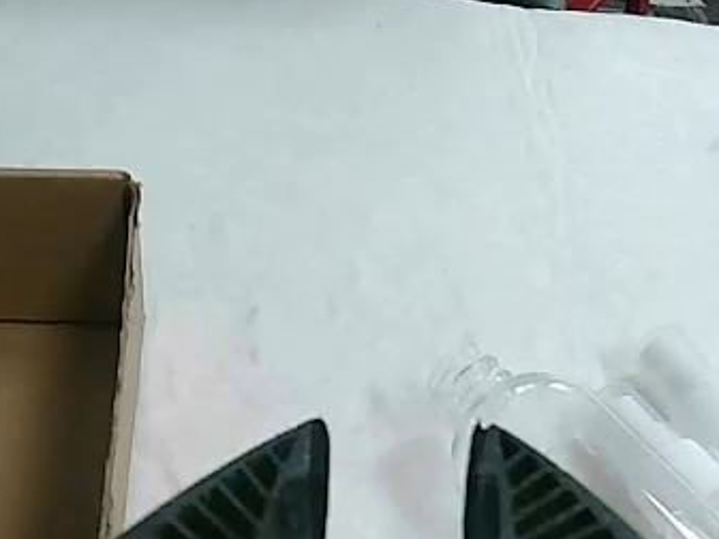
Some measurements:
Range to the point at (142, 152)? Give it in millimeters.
341 mm.
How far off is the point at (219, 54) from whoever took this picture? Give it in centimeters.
39.0 cm.
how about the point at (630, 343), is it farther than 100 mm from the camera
Yes.
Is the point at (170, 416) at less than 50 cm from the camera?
Yes.
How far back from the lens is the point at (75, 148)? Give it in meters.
0.340 m.
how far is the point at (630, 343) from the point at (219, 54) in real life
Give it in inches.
8.0 in.
